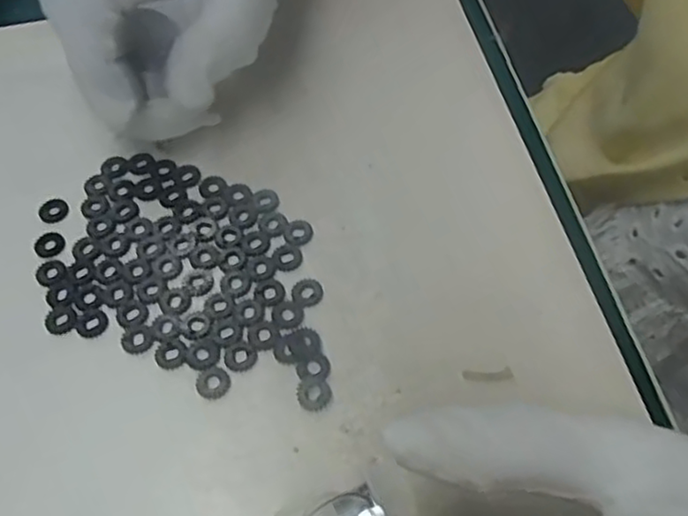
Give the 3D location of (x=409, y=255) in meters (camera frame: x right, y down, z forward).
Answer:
(0.023, -0.001, 0.239)

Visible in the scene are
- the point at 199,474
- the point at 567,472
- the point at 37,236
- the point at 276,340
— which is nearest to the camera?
the point at 567,472

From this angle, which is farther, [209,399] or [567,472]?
[209,399]

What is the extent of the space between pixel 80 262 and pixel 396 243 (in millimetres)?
114

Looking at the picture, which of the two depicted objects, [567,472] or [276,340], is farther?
[276,340]

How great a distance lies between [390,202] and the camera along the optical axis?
25.2 cm

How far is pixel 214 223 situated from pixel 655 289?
0.189 metres

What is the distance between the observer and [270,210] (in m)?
0.254

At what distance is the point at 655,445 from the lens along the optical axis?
0.169 meters

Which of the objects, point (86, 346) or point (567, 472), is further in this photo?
point (86, 346)

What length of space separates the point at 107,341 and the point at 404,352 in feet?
0.326

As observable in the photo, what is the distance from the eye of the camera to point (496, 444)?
6.70 inches

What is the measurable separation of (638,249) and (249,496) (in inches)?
7.65

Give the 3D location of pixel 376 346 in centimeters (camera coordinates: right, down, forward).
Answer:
(1.0, 2.9, 22.1)

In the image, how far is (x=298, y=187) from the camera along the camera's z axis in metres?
0.260

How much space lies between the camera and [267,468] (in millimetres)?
203

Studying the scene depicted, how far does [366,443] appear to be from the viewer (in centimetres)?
20.6

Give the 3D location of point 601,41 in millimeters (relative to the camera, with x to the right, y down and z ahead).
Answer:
(721, -604, 1935)

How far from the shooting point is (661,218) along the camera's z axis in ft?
0.923

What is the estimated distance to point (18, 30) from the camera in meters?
0.319

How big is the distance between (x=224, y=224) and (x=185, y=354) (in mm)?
53

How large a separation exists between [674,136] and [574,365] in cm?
10.7

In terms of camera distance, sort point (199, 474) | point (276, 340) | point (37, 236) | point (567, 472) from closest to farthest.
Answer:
point (567, 472)
point (199, 474)
point (276, 340)
point (37, 236)
